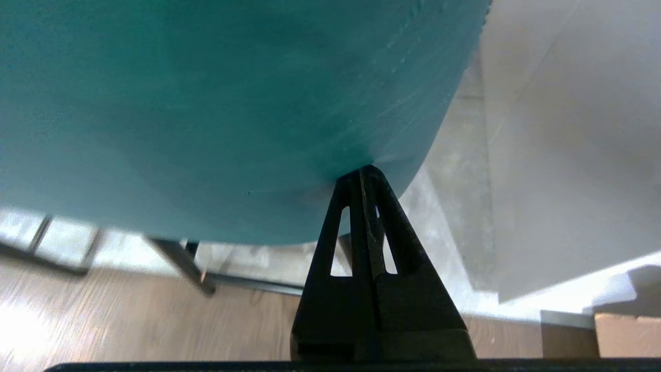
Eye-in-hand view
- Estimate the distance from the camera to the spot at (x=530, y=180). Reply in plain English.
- The camera is separated from the spot at (x=530, y=180) by 54.4 centimetres.
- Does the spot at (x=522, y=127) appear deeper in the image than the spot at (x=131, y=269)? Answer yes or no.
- no
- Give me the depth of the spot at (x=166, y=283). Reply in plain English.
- The camera sees the spot at (x=166, y=283) at a depth of 80.4 centimetres.
